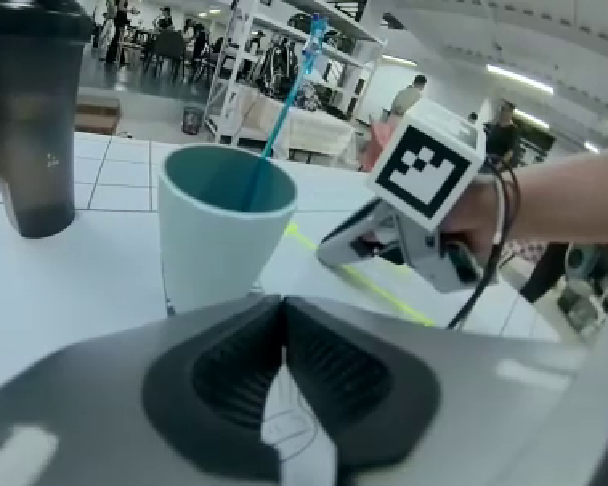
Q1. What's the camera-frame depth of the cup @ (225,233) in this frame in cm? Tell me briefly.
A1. 10 cm, roughly.

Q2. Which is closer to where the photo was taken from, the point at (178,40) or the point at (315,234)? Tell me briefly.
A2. The point at (315,234), it seems.

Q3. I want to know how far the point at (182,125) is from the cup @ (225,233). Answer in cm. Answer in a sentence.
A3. It comes to 296 cm.

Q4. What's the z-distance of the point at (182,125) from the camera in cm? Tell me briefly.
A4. Around 237 cm.

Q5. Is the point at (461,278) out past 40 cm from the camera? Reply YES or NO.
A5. NO

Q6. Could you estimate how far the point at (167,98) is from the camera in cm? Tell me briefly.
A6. Looks like 213 cm.

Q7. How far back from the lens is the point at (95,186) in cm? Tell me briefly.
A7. Maybe 22 cm.

